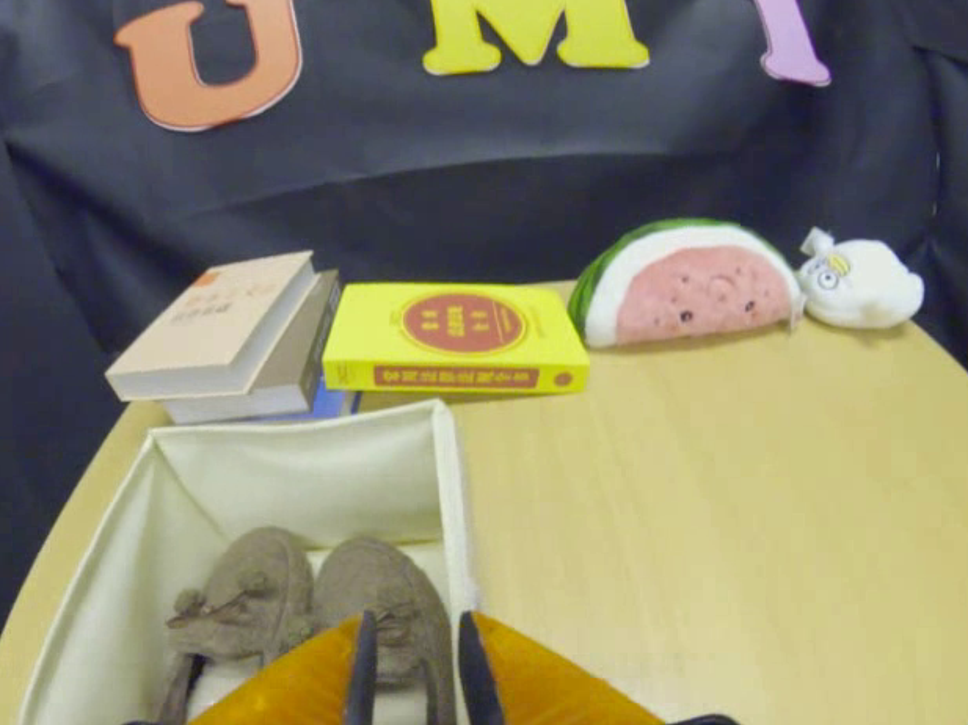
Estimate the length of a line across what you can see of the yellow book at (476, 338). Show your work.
True span ≈ 26.3 cm
Edge pixels: (330, 335), (580, 341)
Apparent span = √((580 - 330)² + (341 - 335)²) = 250 px
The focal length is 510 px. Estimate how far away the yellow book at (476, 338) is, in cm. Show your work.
Depth = focal length · true span / apparent span = 510 · 26.3 / 250 = 53.7 cm
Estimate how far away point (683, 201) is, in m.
0.720
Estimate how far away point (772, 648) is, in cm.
24.0
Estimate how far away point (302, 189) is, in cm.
73.8
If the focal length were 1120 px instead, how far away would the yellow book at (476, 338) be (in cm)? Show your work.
Depth = focal length · true span / apparent span = 1120 · 26.3 / 250 = 117.8 cm
